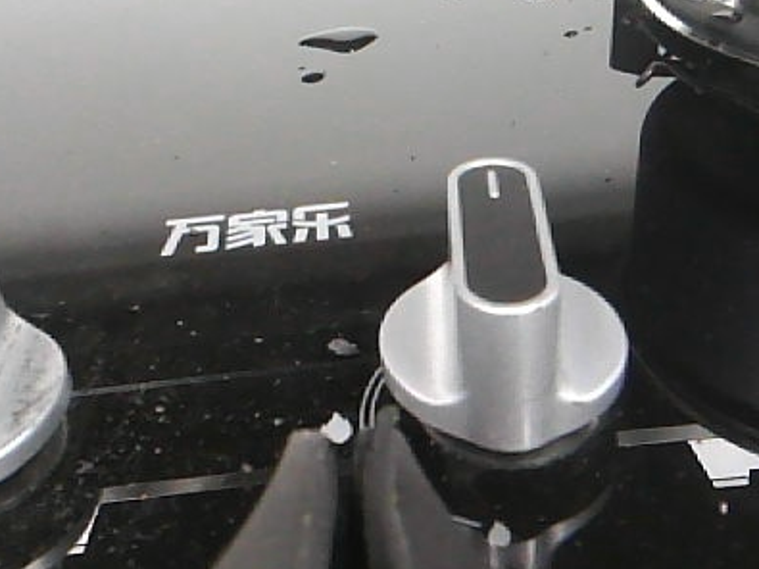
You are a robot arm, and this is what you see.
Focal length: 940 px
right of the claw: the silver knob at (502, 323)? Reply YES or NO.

YES

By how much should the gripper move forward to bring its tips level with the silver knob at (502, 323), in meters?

Approximately 0.026 m

